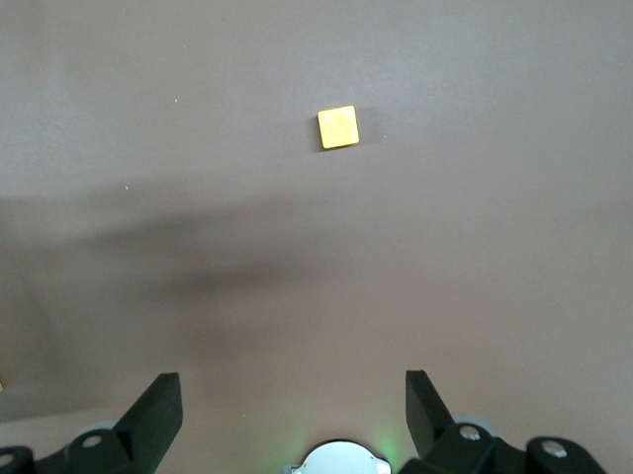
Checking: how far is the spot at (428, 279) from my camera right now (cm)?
roughly 62.3 cm
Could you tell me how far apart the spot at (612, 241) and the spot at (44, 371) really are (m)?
roughly 0.984 m
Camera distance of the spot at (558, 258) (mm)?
roughly 613 mm
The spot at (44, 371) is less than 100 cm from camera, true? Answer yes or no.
yes
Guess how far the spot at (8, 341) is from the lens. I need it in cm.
roughly 65.3 cm
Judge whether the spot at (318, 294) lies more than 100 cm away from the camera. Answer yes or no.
no
